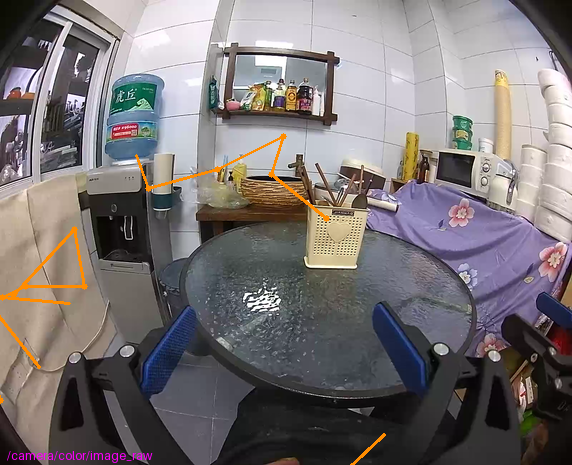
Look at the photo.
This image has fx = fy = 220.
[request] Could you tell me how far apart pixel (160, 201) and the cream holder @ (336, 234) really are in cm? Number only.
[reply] 70.7
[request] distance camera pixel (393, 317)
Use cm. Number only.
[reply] 9.1
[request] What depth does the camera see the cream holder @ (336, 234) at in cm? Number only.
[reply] 50.8
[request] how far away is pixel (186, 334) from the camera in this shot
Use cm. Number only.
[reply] 9.8
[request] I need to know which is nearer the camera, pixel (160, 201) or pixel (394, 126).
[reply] pixel (160, 201)
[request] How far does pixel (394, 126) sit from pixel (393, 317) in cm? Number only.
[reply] 175.8
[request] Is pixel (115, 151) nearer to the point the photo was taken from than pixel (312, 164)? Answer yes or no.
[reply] Yes
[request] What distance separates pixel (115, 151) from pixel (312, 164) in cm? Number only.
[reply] 118.8
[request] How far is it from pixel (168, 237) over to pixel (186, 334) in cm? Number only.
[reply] 109.1
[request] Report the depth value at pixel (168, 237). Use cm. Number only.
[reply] 103.1
